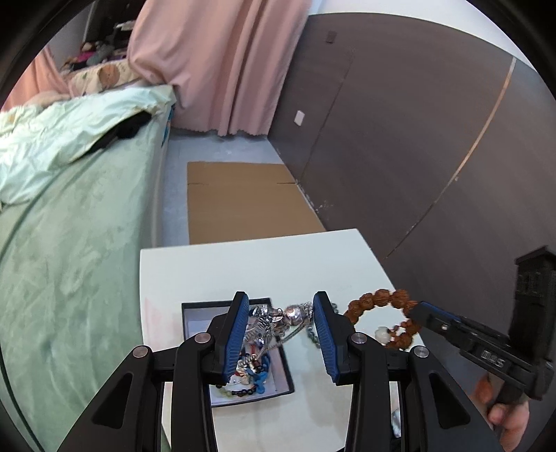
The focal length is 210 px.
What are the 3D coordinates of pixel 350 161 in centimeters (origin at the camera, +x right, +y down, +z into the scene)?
(33.6, -38.4, 92.9)

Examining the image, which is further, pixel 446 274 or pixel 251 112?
pixel 251 112

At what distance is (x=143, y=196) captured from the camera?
1.291ft

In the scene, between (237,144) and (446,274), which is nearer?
(446,274)

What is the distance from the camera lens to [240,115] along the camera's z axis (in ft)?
4.665

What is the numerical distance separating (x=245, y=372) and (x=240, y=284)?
0.137 m

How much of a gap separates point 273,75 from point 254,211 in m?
1.053

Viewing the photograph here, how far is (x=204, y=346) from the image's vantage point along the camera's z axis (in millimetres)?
69

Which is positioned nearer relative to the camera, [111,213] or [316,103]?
[111,213]

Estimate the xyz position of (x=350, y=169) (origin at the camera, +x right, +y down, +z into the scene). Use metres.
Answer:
(0.336, -0.342, 0.934)

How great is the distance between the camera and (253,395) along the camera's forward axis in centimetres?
19.9

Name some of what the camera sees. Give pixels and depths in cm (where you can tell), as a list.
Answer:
- green cover (70, 243)
- white bench (278, 264): 35.9 cm
- black box (222, 308)

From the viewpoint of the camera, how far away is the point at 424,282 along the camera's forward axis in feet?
2.089

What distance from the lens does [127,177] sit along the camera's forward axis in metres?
0.398

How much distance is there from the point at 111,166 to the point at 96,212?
0.178 m

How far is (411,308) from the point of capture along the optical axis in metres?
0.171

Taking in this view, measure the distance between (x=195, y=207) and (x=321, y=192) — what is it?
68.4 centimetres

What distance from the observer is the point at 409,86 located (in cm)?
54.5
